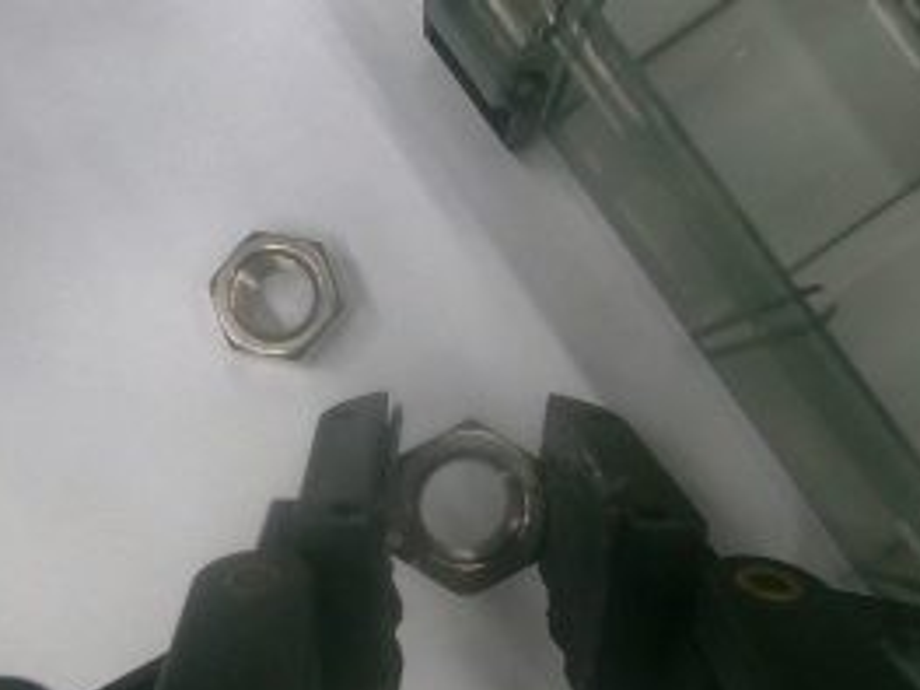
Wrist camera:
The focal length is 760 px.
> Give your best guess for how wide the hex nut at (x=271, y=253) is.
2.1 cm.
> Need depth of the hex nut at (x=271, y=253) from the camera.
12.7 cm.
